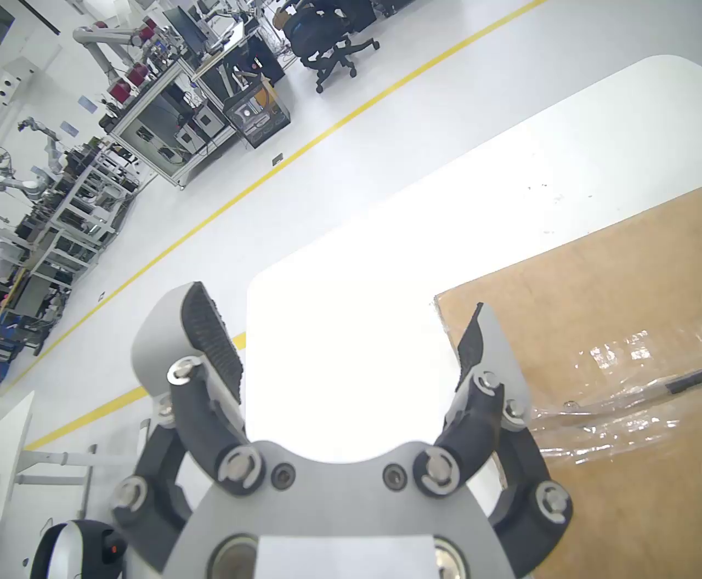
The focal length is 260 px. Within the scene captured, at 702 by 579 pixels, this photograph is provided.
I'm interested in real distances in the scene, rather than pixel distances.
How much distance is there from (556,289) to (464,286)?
69 mm

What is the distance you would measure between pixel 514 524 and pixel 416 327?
357mm

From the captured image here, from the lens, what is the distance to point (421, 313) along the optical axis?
414mm

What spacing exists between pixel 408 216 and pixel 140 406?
2.109 metres

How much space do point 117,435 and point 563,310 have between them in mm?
2456

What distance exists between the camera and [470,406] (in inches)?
3.06

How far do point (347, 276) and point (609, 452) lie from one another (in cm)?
42.6

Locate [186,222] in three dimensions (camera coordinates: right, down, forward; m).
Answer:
(-1.597, -0.715, 2.654)

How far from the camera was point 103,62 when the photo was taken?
8.078 ft

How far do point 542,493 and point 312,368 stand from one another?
429mm

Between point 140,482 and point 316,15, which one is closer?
point 140,482

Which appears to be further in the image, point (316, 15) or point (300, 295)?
point (316, 15)

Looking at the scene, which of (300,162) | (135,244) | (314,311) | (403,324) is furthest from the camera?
(135,244)

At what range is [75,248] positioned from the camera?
148.41 inches

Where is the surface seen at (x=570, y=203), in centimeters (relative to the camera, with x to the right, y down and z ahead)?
(34.4, -13.2, 37.3)

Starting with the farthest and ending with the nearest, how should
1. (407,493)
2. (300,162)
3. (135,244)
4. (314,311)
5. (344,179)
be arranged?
(135,244), (300,162), (344,179), (314,311), (407,493)

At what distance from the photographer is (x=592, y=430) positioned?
15.4 cm

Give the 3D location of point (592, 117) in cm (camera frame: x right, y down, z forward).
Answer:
(43.2, -30.0, 40.6)

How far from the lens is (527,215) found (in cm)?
39.7

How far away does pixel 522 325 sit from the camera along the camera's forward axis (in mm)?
199

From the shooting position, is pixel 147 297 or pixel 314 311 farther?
pixel 147 297

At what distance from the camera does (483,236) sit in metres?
0.418

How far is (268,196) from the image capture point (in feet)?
6.791
